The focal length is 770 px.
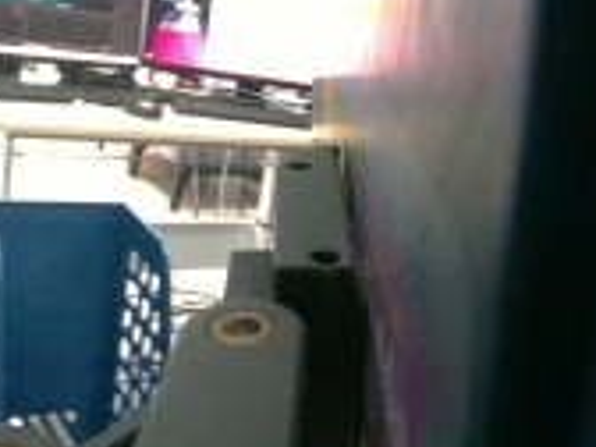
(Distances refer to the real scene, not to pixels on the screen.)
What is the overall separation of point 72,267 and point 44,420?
9.7 cm

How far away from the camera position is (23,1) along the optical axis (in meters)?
1.757

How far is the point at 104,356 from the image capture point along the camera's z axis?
46.6 cm

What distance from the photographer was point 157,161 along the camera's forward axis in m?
3.797

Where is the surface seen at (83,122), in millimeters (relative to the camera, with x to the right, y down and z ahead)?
(-447, -212, 1629)

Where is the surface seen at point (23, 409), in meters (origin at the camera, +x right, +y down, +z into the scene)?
(-0.161, 0.110, 0.459)

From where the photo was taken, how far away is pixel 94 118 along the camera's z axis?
1.656 m

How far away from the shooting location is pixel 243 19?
2029 mm

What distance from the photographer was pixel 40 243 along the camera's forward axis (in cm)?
43.5

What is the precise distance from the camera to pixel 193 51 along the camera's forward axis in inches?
79.17

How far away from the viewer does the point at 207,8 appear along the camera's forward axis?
1997 millimetres

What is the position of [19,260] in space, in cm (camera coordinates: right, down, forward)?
(-15.4, 2.1, 43.4)

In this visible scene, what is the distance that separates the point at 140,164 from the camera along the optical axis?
394.7cm
